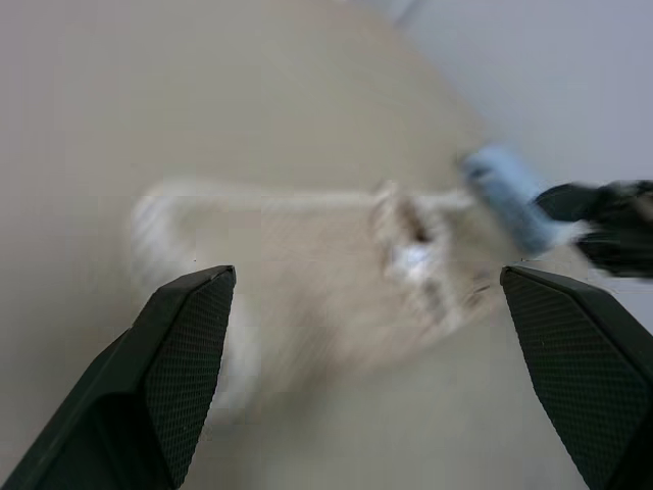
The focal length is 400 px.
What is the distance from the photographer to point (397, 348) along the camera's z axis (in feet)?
0.72

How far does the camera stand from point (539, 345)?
8.7 centimetres

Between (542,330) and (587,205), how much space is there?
21.8 centimetres

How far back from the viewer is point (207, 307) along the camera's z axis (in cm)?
8.6

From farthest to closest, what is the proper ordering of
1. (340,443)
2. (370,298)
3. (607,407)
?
(370,298) → (340,443) → (607,407)

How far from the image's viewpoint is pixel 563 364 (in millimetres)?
77

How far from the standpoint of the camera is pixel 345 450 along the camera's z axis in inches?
6.65

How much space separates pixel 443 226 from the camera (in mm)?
337

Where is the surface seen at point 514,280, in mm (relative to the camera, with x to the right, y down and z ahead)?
(46, 7, 99)

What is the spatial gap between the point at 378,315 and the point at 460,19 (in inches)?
31.96

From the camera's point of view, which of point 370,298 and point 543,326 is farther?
point 370,298

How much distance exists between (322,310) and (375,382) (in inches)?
1.71

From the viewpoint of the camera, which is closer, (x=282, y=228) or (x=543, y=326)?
(x=543, y=326)

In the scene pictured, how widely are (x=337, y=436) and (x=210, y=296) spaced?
0.367 ft

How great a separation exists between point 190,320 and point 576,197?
263mm

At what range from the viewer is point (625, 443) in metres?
0.06

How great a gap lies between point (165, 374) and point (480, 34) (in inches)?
36.69

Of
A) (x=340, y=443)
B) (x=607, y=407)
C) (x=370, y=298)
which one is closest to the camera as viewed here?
(x=607, y=407)

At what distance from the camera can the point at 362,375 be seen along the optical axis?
0.20 m

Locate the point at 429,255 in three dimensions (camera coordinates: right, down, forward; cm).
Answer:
(7.2, 0.4, 29.3)

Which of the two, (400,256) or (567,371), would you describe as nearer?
(567,371)

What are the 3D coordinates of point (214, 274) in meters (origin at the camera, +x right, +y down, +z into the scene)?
(-0.026, 0.006, 0.093)

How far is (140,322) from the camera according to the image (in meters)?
0.07
